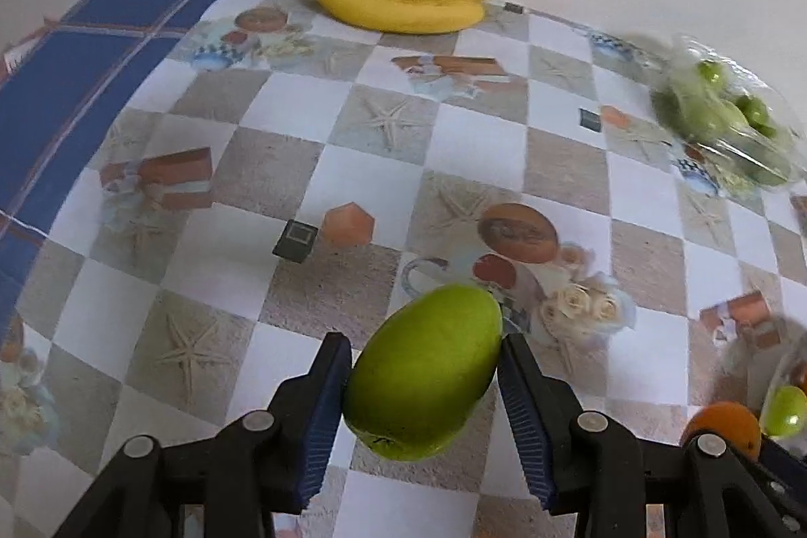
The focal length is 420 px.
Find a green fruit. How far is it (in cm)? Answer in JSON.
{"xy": [425, 369], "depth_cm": 9.8}
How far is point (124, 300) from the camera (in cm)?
19.5
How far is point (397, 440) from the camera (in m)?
0.094
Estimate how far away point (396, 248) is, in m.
0.234
